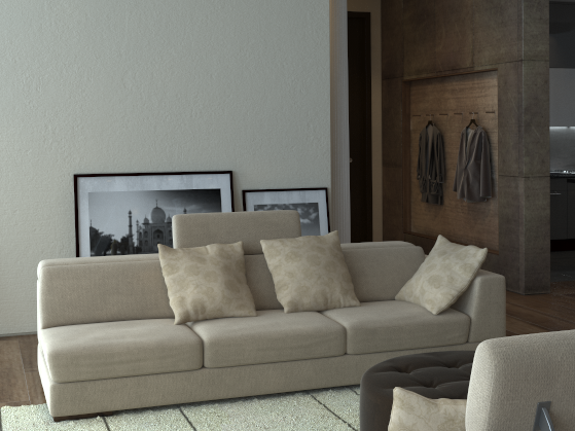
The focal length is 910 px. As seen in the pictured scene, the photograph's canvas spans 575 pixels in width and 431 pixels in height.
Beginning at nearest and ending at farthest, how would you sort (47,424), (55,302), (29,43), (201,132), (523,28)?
(47,424)
(55,302)
(29,43)
(201,132)
(523,28)

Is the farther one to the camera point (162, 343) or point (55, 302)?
point (55, 302)

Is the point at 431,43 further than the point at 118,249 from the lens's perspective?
Yes

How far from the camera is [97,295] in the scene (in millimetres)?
5113

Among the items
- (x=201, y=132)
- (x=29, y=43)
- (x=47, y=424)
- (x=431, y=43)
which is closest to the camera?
(x=47, y=424)

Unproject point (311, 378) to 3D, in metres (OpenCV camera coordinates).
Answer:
(0.13, 0.87, 4.96)

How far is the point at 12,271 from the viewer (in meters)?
6.56

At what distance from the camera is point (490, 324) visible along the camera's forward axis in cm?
529

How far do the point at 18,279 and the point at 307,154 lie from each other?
2.35 metres

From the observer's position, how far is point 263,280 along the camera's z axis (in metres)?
5.43

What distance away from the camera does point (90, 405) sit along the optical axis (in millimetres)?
4600

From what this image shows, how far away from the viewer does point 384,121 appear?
1049 centimetres

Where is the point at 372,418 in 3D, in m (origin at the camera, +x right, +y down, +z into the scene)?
(0.35, 0.83, 3.83)

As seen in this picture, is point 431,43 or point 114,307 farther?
point 431,43

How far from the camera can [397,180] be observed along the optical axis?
402 inches

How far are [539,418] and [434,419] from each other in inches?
10.0

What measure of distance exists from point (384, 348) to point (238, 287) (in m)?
0.88

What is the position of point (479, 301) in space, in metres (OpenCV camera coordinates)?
(1.10, 0.49, 5.26)

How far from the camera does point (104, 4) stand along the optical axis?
6593 millimetres

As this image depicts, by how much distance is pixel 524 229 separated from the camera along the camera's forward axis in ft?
25.9

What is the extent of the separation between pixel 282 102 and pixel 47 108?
177 cm

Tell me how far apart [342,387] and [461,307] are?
87 cm

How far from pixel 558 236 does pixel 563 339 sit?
889 cm
